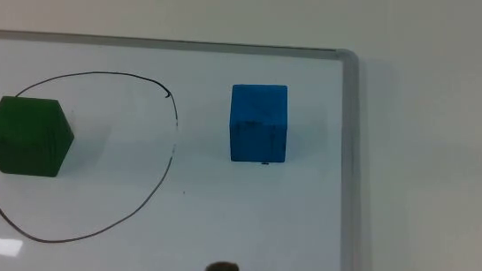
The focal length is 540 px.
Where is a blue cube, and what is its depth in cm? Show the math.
Position in the image: (259, 105)
Opposite edges: (258, 85), (258, 161)
Size in pixels = 161 - 85 = 76 px
Real size ≈ 6.9 cm
Depth = focal length * real size / size in pixels = 540 * 6.9 / 76 = 49.0 cm
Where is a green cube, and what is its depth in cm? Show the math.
Position in the image: (27, 136)
Opposite edges: (23, 174), (29, 98)
Size in pixels = sqrt((29 - 23)^2 + (174 - 98)^2) = 76 px
Real size ≈ 6.8 cm
Depth = focal length * real size / size in pixels = 540 * 6.8 / 76 = 48.3 cm
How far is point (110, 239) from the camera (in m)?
0.441
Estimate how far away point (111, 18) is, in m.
0.646
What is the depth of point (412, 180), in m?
0.481
